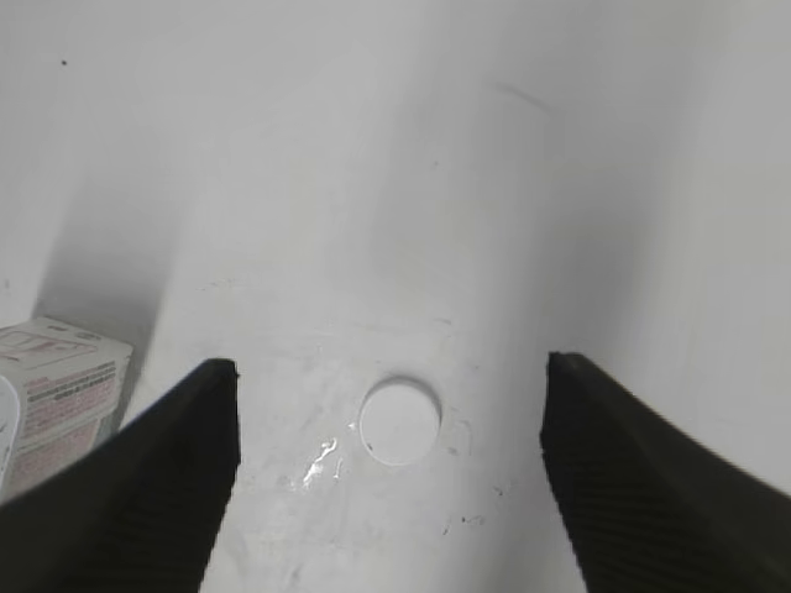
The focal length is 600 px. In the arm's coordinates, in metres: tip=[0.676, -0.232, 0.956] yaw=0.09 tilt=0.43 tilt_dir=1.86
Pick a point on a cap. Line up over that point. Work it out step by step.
Cap: pixel (401, 421)
Going straight down, the gripper lands at: (417, 324)
Gap right in the picture ≈ -0.007 m
Gap up in the picture ≈ -0.048 m
Picture right, in the arm's axes = (cos(yaw), sin(yaw)) = (cos(0.09), sin(0.09)) = (0.996, 0.090)
Picture up, in the arm's axes = (-sin(yaw), cos(yaw)) = (-0.090, 0.996)
Move = gap right × picture right + gap up × picture up = -0.007 × (0.996, 0.090) + (-0.048) × (-0.090, 0.996) = (-0.003, -0.048) m
Goal = tip + move = (0.676, -0.232) + (-0.003, -0.048) = (0.673, -0.280) m
Length of the move = √((-0.003)² + (-0.048)²) = 0.048 m
Already lined up (within 0.02 m)? 0.048 ≥ 0.02, so no
